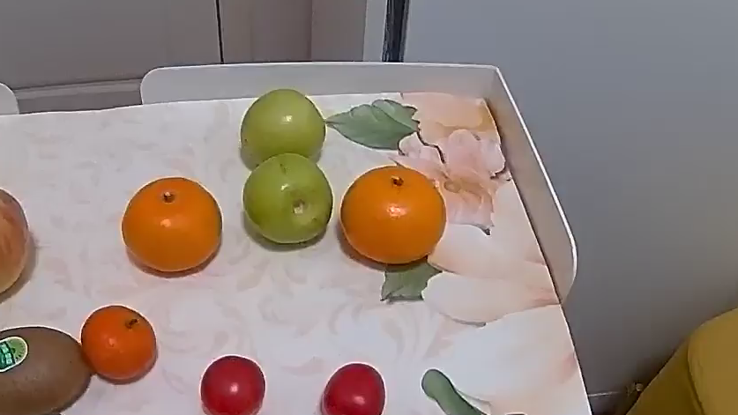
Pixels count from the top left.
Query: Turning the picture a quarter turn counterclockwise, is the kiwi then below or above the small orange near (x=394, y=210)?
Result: below
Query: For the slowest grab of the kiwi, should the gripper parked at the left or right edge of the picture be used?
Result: right
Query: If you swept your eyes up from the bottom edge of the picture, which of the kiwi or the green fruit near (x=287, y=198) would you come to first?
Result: the kiwi
